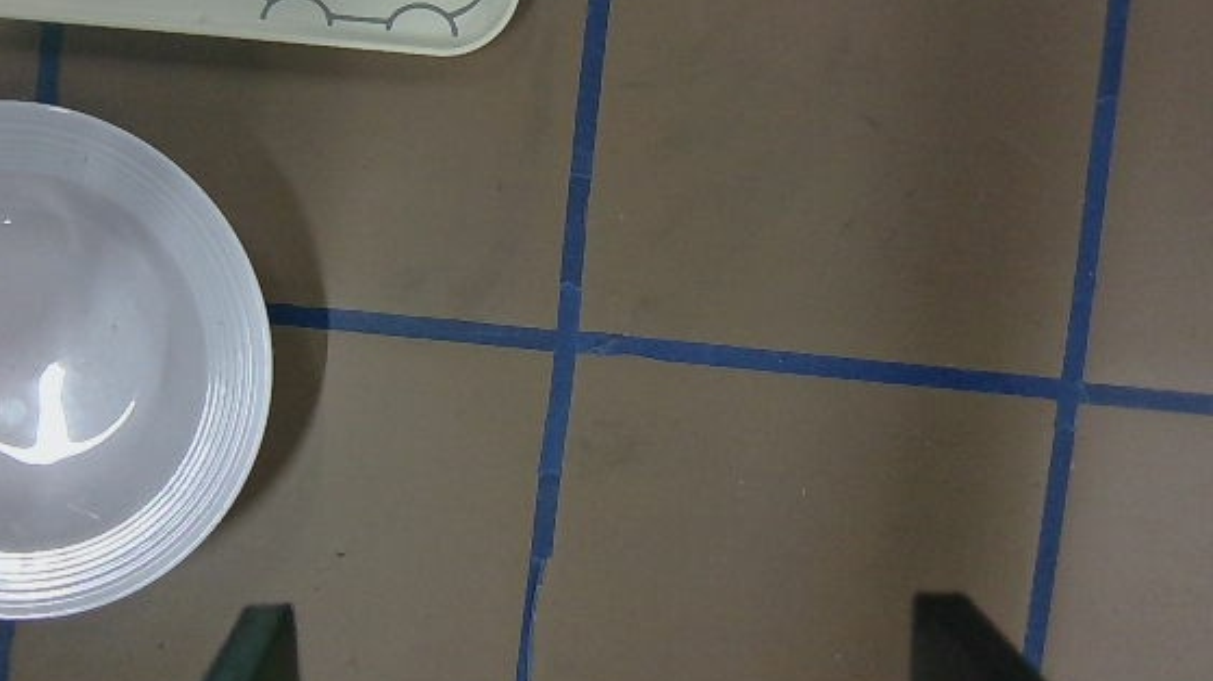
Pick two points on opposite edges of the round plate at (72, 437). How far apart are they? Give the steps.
Actual size ≈ 22.1 cm
Edges: (47, 107), (47, 614)
Size in pixels = 614 − 107 = 507 px
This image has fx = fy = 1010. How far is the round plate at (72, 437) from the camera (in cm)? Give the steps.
Distance = focal length × actual size ÷ size in pixels = 1010 × 22.1 ÷ 507 = 44.0 cm
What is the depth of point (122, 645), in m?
0.472
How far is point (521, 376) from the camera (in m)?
0.467
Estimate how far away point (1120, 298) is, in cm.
47.0
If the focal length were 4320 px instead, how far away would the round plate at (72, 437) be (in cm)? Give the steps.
Distance = focal length × actual size ÷ size in pixels = 4320 × 22.1 ÷ 507 = 188.3 cm
